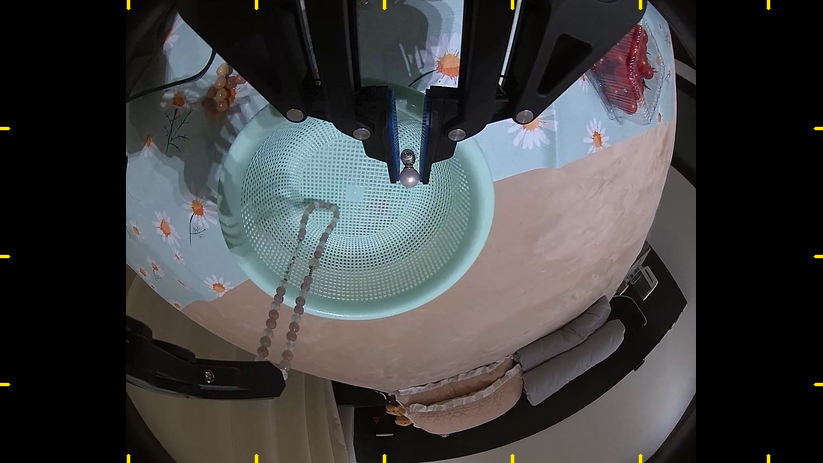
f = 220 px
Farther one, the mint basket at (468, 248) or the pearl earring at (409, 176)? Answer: The mint basket
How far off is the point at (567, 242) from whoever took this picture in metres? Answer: 0.332 m
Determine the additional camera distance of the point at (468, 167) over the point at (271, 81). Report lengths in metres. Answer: 0.093 m
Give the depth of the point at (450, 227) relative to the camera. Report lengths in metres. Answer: 0.201 m
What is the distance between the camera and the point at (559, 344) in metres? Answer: 0.808 m
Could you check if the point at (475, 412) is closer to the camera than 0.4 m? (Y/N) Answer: N
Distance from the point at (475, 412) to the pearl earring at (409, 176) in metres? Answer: 1.236 m
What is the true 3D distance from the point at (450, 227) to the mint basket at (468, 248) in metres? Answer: 0.031 m
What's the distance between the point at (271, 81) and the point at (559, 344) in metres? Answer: 1.253 m
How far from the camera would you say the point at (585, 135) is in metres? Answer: 0.188 m
